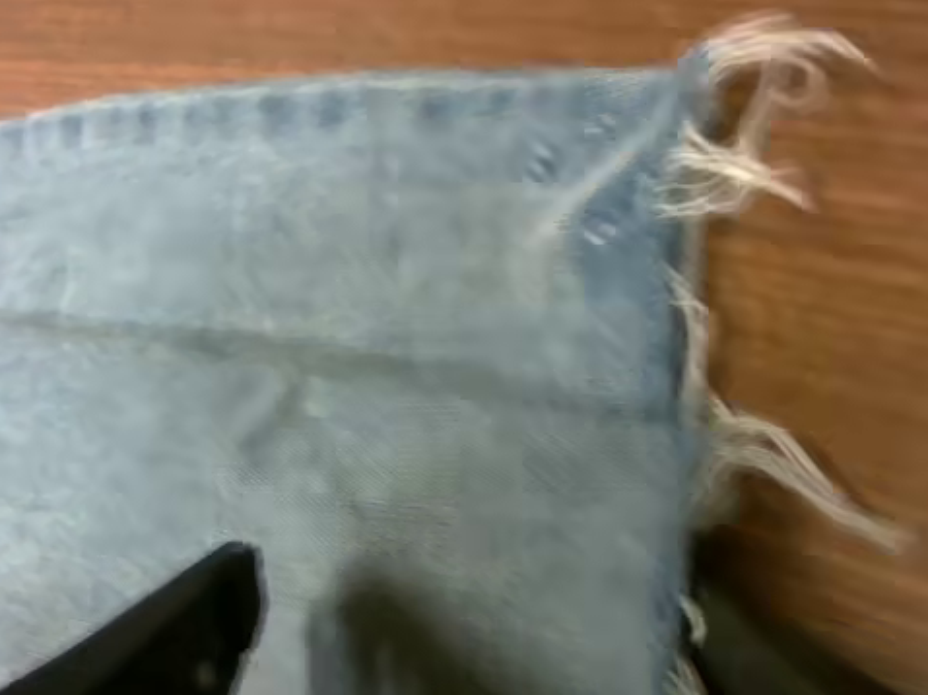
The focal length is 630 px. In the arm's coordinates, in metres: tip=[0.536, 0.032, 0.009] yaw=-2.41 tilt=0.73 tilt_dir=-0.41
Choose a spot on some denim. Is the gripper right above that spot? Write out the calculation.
Denim: at (268, 315)
Going straight down, the gripper lands at: (489, 561)
Error right in the image: about -0.052 m
Error up in the image: about 0.050 m
Image right, in the arm's axes = (cos(yaw), sin(yaw)) = (cos(-2.41), sin(-2.41)) = (-0.744, -0.668)
Image up, in the arm's axes = (-sin(yaw), cos(yaw)) = (0.668, -0.744)
Move = error right * image right + error up * image up = -0.052 * (-0.744, -0.668) + 0.050 * (0.668, -0.744) = (0.072, -0.002) m
New position = tip + move = (0.536, 0.032) + (0.072, -0.002) = (0.608, 0.030) m
Length of the move = sqrt(0.072^2 + (-0.002)^2) = 0.072 m
Lined up (within 0.02 m)? 0.072 >= 0.02, so no
